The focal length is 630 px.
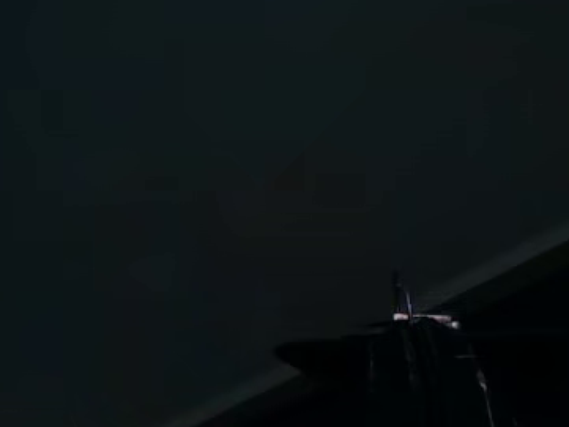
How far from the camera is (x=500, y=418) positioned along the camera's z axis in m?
0.067

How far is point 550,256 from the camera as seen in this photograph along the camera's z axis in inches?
24.74

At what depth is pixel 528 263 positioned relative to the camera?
62.6cm

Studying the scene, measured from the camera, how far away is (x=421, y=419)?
0.076 meters
